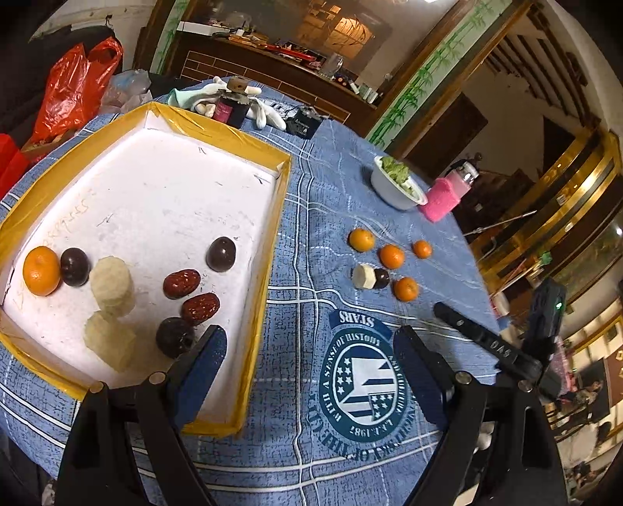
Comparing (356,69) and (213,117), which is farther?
(356,69)

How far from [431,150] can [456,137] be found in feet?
2.112

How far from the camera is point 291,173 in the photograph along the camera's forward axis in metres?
0.348

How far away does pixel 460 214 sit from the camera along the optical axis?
3.081 m

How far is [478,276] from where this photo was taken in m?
0.552

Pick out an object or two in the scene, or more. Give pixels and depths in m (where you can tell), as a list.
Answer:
- tray [269,248]: 0.196 m
- printed emblem [362,383]: 0.203 m
- dark fruit [75,266]
- orange [41,270]

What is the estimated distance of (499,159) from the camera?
3.472m

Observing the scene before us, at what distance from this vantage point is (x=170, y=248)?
18.4 cm

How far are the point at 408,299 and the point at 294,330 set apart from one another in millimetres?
180

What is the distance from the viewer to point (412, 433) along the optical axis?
190 mm

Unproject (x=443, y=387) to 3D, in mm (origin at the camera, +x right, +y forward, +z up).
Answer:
(46, 65, -43)

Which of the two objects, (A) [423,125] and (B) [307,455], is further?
(A) [423,125]

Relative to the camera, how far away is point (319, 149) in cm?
45.9

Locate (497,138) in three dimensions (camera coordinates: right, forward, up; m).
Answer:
(3.926, 3.368, 2.595)

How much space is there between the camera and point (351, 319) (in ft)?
0.802

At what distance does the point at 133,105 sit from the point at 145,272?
925mm

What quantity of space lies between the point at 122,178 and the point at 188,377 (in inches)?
9.29

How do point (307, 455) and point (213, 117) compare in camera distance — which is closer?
point (307, 455)
